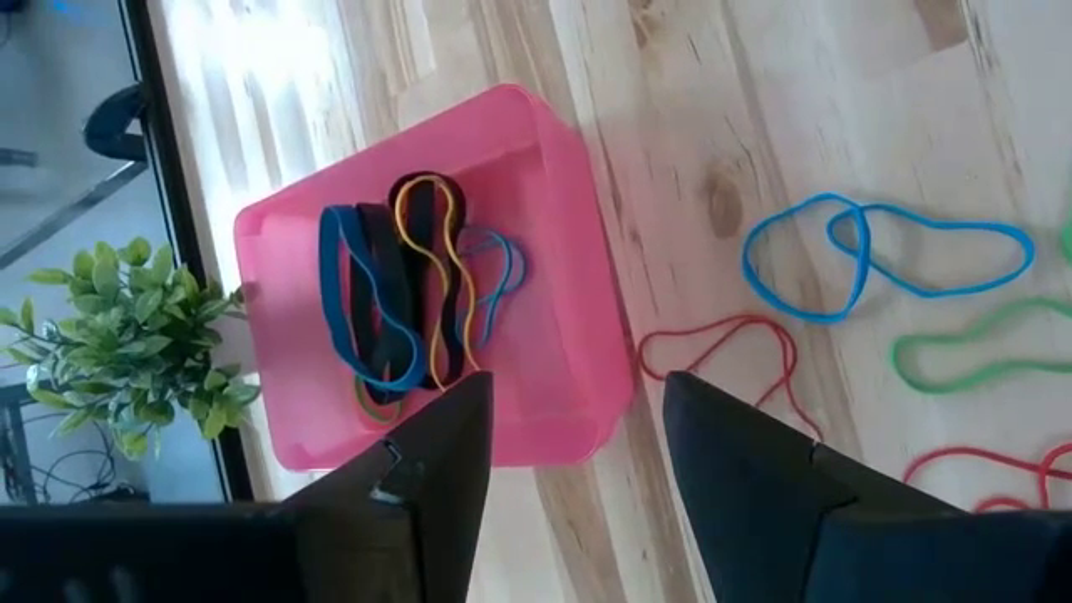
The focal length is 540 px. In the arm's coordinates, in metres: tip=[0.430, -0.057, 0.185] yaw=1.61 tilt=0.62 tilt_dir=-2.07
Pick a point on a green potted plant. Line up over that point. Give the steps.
Green potted plant: at (121, 371)
Spot straight below the gripper: (760, 326)
Gap right in the picture ≈ -0.374 m
Gap up in the picture ≈ -0.034 m
Picture right, in the arm's axes = (cos(yaw), sin(yaw)) = (cos(1.61), sin(1.61)) = (-0.039, 0.999)
Picture up, in the arm's axes = (-sin(yaw), cos(yaw)) = (-0.999, -0.039)
Move = gap right × picture right + gap up × picture up = -0.374 × (-0.039, 0.999) + (-0.034) × (-0.999, -0.039) = (0.049, -0.372) m
Target = tip + move = (0.430, -0.057) + (0.049, -0.372) = (0.479, -0.429) m
Distance to move = √(0.049² + (-0.372)²) = 0.375 m
Lined up to begin with (within 0.02 m)? 0.375 ≥ 0.02, so no
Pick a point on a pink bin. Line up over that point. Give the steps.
Pink bin: at (496, 143)
Spot straight below the gripper: (760, 326)
Gap right in the picture ≈ -0.146 m
Gap up in the picture ≈ 0.106 m
Picture right, in the arm's axes = (cos(yaw), sin(yaw)) = (cos(1.61), sin(1.61)) = (-0.039, 0.999)
Picture up, in the arm's axes = (-sin(yaw), cos(yaw)) = (-0.999, -0.039)
Move = gap right × picture right + gap up × picture up = -0.146 × (-0.039, 0.999) + 0.106 × (-0.999, -0.039) = (-0.100, -0.150) m
Target = tip + move = (0.430, -0.057) + (-0.100, -0.150) = (0.330, -0.207) m
Distance to move = √((-0.100)² + (-0.150)²) = 0.180 m
Lined up to begin with (within 0.02 m)? 0.180 ≥ 0.02, so no
